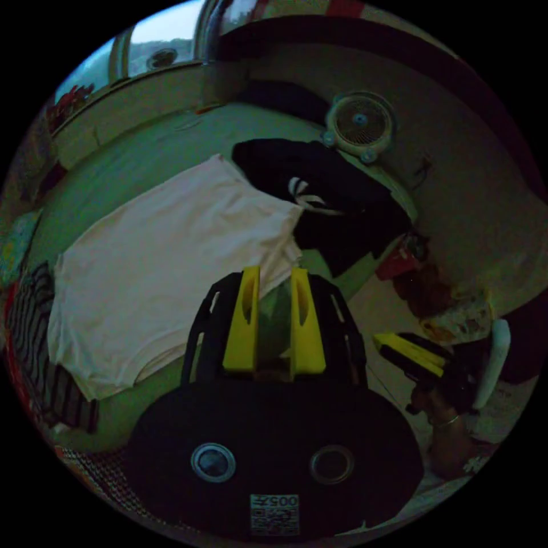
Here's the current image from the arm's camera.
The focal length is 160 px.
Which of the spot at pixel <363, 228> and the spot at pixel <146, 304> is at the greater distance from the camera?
The spot at pixel <363, 228> is further away.
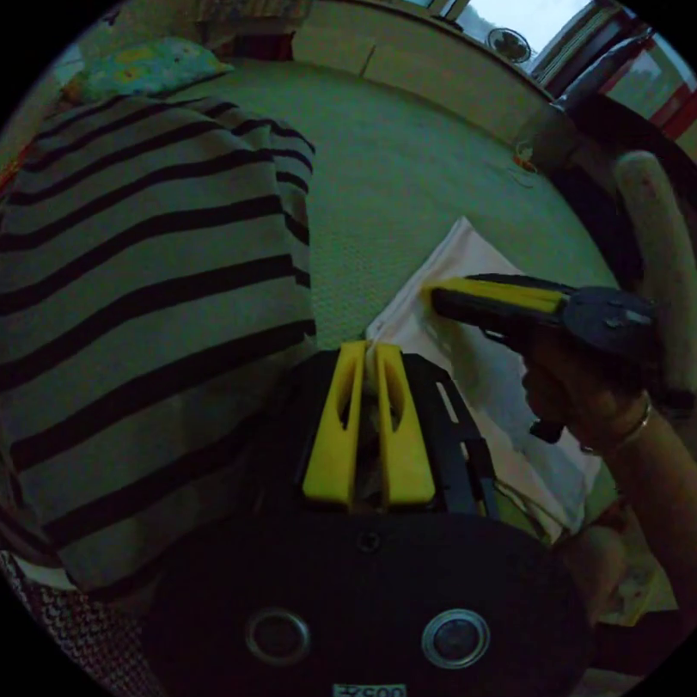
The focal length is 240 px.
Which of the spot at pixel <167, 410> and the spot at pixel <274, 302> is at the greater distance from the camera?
The spot at pixel <274, 302> is further away.
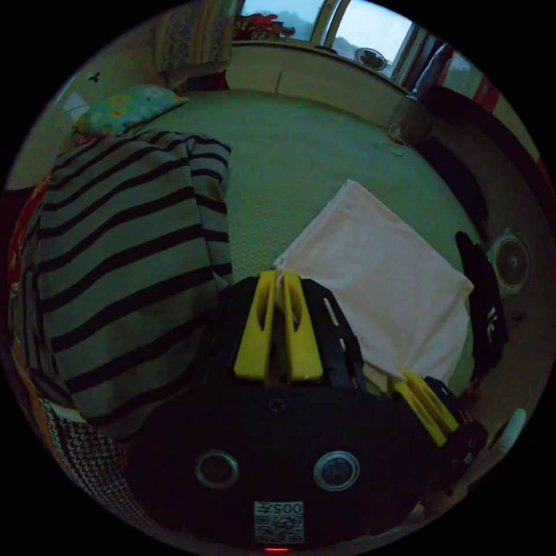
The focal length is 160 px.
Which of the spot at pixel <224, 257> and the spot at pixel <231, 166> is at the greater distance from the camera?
The spot at pixel <231, 166> is further away.
